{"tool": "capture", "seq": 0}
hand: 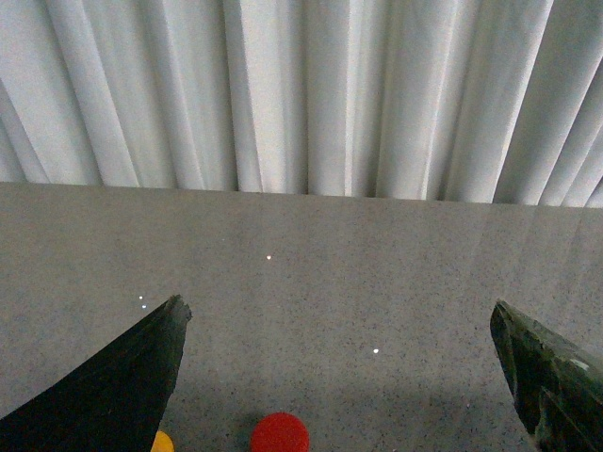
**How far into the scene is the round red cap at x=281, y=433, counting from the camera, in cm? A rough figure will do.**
24 centimetres

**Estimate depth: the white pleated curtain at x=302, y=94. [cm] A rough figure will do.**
62 centimetres

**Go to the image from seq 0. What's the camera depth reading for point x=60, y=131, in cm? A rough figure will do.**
67 centimetres

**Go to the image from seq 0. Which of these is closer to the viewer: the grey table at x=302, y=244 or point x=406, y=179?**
the grey table at x=302, y=244

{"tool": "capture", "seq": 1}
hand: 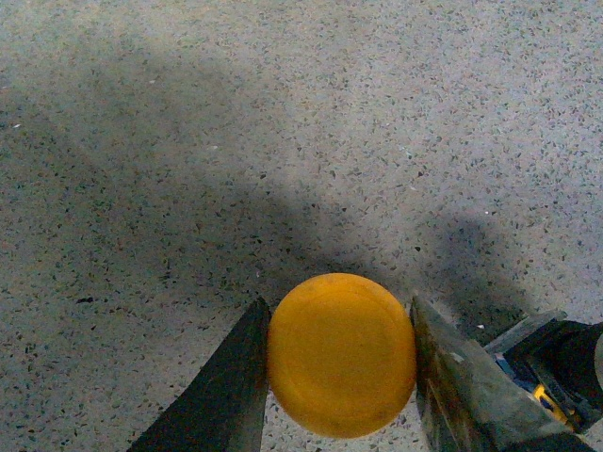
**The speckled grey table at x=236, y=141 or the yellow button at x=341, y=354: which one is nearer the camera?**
the yellow button

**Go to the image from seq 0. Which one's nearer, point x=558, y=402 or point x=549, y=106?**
point x=558, y=402

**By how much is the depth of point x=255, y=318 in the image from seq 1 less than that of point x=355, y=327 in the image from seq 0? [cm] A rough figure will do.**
34 centimetres

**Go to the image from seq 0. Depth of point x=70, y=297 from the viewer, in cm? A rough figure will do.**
47 centimetres

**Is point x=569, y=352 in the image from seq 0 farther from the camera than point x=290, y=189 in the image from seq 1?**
no

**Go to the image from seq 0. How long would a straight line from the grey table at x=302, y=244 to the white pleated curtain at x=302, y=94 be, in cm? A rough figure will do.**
25 centimetres

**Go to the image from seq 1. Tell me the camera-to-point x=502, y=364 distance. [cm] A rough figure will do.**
14 centimetres

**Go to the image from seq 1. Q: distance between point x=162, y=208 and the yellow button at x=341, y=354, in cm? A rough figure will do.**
13 centimetres

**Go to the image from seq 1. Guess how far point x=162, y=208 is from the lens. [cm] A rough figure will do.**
19 centimetres

